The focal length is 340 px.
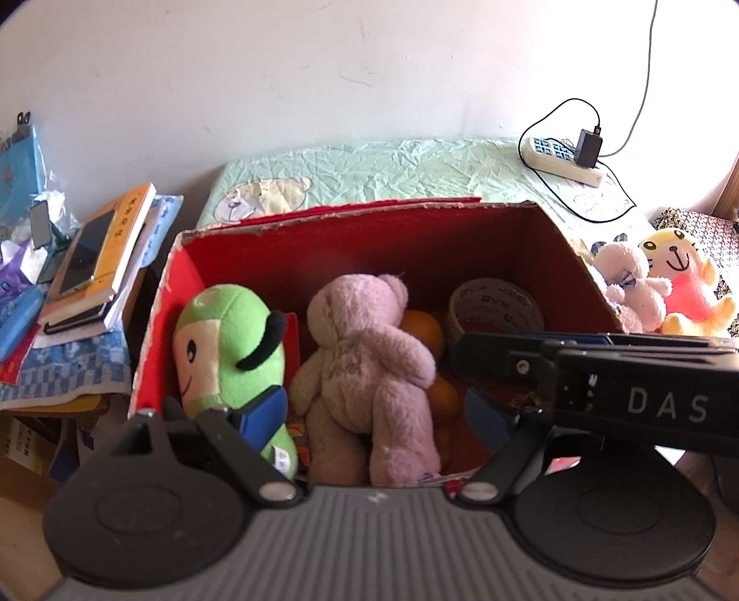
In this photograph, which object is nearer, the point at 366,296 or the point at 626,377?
the point at 626,377

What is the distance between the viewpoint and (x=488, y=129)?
0.619 m

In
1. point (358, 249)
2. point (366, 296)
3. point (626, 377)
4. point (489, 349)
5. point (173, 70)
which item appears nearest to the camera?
point (626, 377)

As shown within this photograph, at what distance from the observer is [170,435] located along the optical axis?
7.6cm

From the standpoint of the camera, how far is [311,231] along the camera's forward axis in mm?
245

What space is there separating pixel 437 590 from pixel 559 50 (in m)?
0.791

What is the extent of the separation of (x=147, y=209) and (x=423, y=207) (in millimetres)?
462

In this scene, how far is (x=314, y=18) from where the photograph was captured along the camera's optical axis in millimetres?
404

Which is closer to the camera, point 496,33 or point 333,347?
point 333,347

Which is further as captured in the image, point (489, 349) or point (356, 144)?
point (356, 144)

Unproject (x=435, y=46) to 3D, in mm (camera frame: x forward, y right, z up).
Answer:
(473, 96, 459)

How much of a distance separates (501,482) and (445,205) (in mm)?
218

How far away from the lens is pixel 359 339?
0.697ft

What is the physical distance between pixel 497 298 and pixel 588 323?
105 mm

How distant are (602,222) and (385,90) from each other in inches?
17.26

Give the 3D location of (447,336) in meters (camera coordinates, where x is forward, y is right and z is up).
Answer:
(0.282, 0.055, -0.024)

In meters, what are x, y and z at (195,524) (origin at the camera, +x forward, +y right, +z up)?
(0.045, -0.032, -0.038)

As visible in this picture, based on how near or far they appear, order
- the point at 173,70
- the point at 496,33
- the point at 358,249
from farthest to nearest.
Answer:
1. the point at 496,33
2. the point at 173,70
3. the point at 358,249

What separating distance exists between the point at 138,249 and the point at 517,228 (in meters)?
0.498

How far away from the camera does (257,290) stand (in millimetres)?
275

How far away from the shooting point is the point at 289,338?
23.7 cm

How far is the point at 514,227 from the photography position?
0.883ft

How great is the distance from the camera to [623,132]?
2.063 ft
